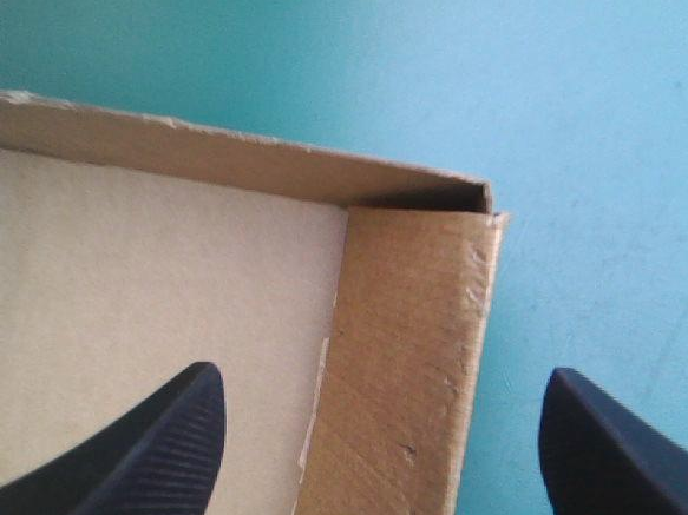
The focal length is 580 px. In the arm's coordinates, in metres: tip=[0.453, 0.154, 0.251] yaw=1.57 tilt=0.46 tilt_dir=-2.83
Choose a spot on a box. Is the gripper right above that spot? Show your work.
Box: pixel (415, 242)
Going straight down, the gripper lands at: (413, 365)
Offset right in the picture ≈ 0.000 m
Offset up in the picture ≈ 0.043 m
Picture right, in the arm's axes = (cos(yaw), sin(yaw)) = (cos(1.57), sin(1.57)) = (0.001, 1.000)
Picture up, in the arm's axes = (-sin(yaw), cos(yaw)) = (-1.000, 0.001)
Move = offset right × picture right + offset up × picture up = 0.000 × (0.001, 1.000) + 0.043 × (-1.000, 0.001) = (-0.043, 0.000) m
Target = tip + move = (0.453, 0.154) + (-0.043, 0.000) = (0.410, 0.154) m
Length of the move = √((-0.043)² + 0.000²) = 0.043 m
Lined up (within 0.02 m)? 0.043 ≥ 0.02, so no
